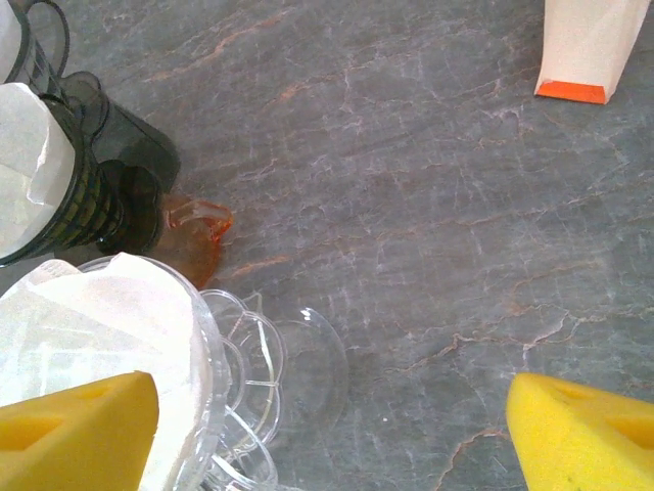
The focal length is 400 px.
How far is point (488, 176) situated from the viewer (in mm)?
323

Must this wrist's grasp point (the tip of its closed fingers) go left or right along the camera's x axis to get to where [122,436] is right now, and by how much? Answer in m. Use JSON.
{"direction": "left", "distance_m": 0.042}

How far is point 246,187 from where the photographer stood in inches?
15.00

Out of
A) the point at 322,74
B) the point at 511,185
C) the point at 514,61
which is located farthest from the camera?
the point at 322,74

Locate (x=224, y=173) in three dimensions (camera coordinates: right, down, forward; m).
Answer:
(-0.105, -0.068, 0.392)

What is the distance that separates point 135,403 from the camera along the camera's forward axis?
3.30 inches

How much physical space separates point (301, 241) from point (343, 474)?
7.25 inches

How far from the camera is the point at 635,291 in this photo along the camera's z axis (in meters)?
0.28

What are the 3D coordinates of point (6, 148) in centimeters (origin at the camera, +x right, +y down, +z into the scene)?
(-17.5, -5.0, 21.4)

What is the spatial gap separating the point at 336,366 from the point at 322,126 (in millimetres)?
217

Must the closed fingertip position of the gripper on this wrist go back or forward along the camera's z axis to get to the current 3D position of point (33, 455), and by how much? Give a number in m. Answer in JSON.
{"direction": "back", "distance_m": 0.035}

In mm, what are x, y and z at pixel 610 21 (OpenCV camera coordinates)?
(215, -169, 304)

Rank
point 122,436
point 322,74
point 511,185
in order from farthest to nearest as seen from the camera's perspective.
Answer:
point 322,74 > point 511,185 > point 122,436

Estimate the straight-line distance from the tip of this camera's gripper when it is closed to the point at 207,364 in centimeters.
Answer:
6.5

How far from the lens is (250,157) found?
389 millimetres

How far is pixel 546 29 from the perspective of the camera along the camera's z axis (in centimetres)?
34.2

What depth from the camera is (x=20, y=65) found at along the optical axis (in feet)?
0.83

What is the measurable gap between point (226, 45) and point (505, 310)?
15.34 inches

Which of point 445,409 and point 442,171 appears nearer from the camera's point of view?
point 445,409

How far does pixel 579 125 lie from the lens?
1.033ft

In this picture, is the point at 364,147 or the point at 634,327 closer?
the point at 634,327

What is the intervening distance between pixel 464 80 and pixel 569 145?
0.344ft

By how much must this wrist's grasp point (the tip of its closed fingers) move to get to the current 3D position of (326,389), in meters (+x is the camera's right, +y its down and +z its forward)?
(-0.004, 0.080, 0.218)

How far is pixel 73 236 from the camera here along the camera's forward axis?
23.7 centimetres

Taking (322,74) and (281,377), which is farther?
(322,74)

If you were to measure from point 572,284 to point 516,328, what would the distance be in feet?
0.17

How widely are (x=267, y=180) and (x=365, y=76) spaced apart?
0.14 meters
